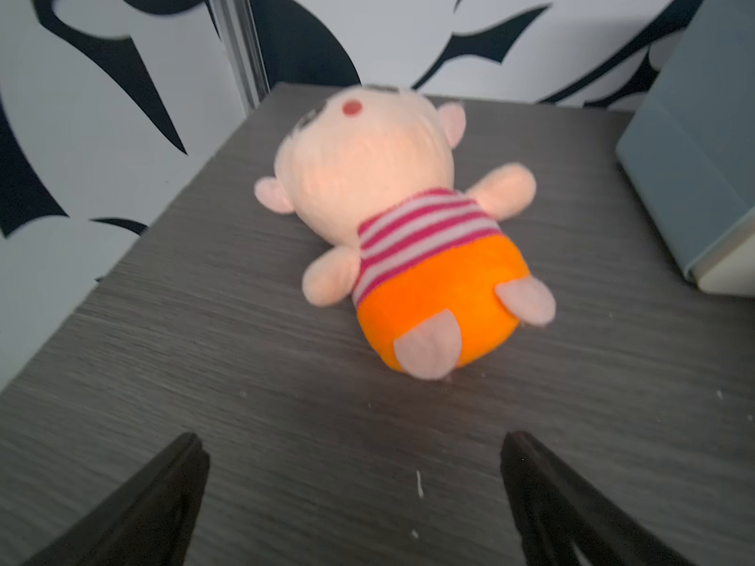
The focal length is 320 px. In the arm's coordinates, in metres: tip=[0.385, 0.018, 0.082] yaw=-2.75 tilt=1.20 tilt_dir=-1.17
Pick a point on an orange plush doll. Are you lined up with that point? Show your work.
Orange plush doll: at (401, 234)
Going straight down, the gripper lands at: (352, 497)
Error right in the picture ~ 0.028 m
Error up in the picture ~ 0.094 m
Picture right, in the arm's axes = (cos(yaw), sin(yaw)) = (cos(-2.75), sin(-2.75)) = (-0.924, -0.382)
Picture up, in the arm's axes = (-sin(yaw), cos(yaw)) = (0.382, -0.924)
Move = error right * picture right + error up * picture up = 0.028 * (-0.924, -0.382) + 0.094 * (0.382, -0.924) = (0.010, -0.098) m
Target = tip + move = (0.385, 0.018) + (0.010, -0.098) = (0.395, -0.080) m
Length of the move = sqrt(0.010**2 + (-0.098)**2) = 0.099 m
Lined up (within 0.02 m)? 0.099 >= 0.02, so no
